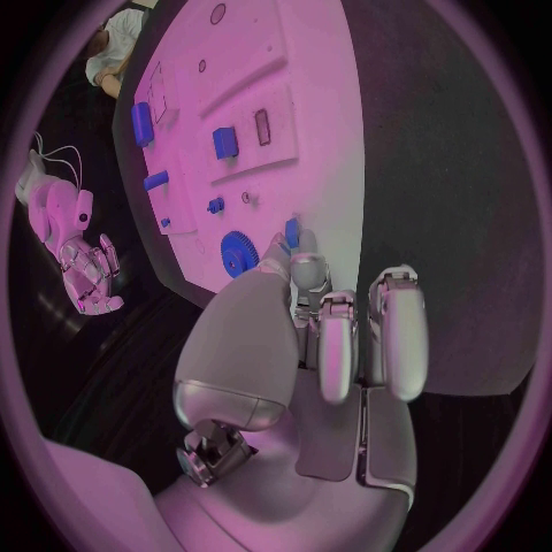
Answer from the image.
Estimate the distance between the camera and the surface at x=293, y=211. Report lengths in mm.
155 mm.
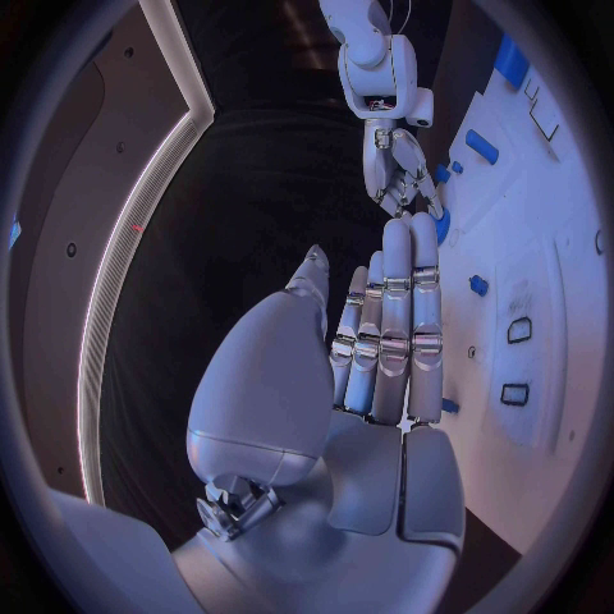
Estimate the distance between the camera and the surface at x=450, y=371. Report lengths in mm.
151 mm.
